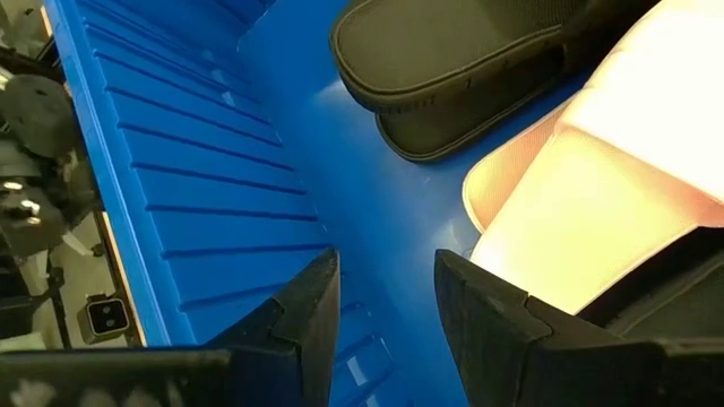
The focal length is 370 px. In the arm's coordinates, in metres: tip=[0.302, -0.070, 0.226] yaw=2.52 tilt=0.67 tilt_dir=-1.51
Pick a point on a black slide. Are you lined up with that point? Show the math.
Black slide: pixel (454, 57)
Where the gripper would land, going straight down: (490, 258)
Offset right in the picture ≈ -0.002 m
Offset up in the picture ≈ 0.121 m
Picture right, in the arm's axes = (cos(yaw), sin(yaw)) = (cos(2.52), sin(2.52)) = (-0.813, 0.582)
Picture up, in the arm's axes = (-sin(yaw), cos(yaw)) = (-0.582, -0.813)
Move = offset right × picture right + offset up × picture up = -0.002 × (-0.813, 0.582) + 0.121 × (-0.582, -0.813) = (-0.069, -0.100) m
New position = tip + move = (0.302, -0.070) + (-0.069, -0.100) = (0.233, -0.170) m
Length of the move = √((-0.069)² + (-0.100)²) = 0.121 m
Lined up (within 0.02 m)? 0.121 ≥ 0.02, so no
